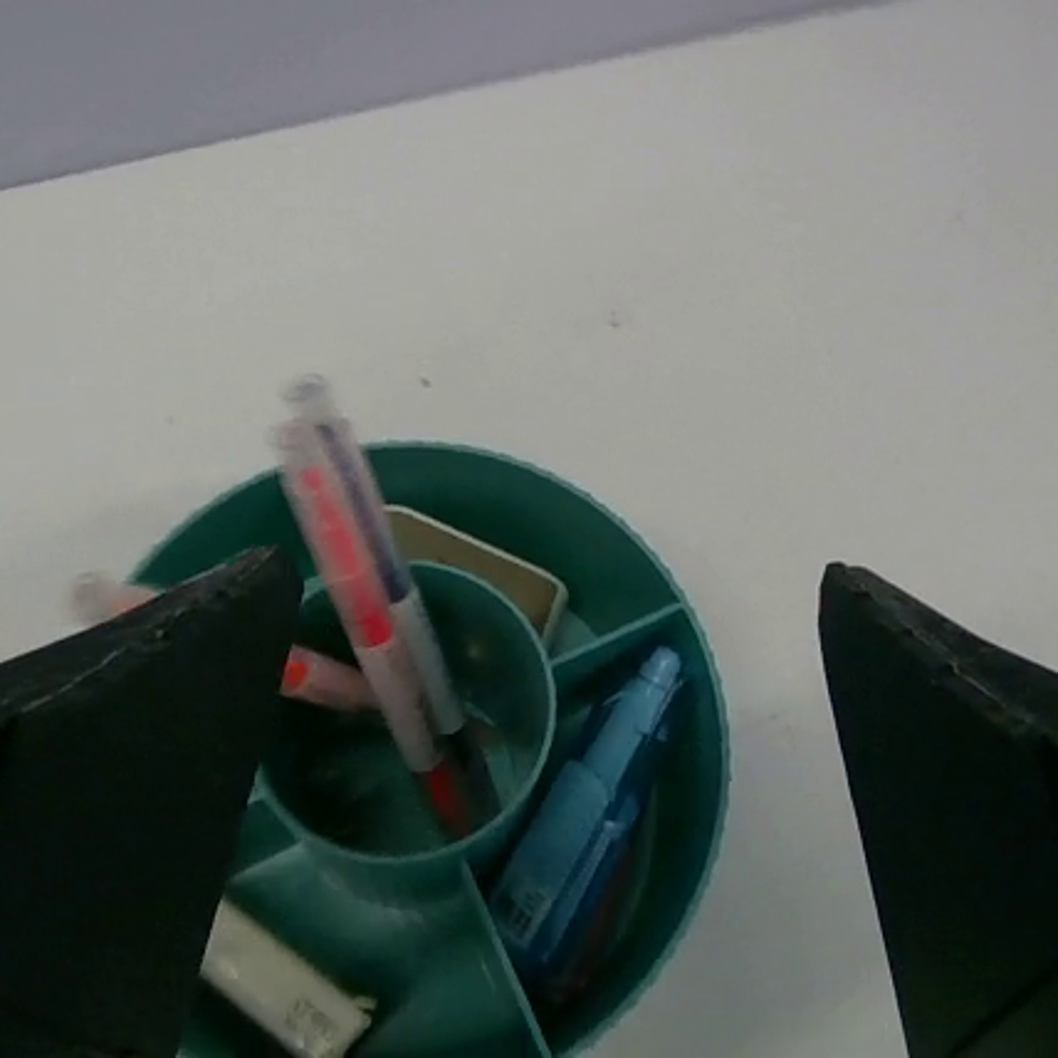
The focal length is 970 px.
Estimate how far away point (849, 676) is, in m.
0.13
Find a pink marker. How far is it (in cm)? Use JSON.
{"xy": [325, 681], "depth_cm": 19.8}
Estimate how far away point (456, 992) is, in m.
0.25
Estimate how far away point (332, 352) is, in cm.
37.0
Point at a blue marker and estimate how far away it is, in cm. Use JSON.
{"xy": [559, 871], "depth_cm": 23.1}
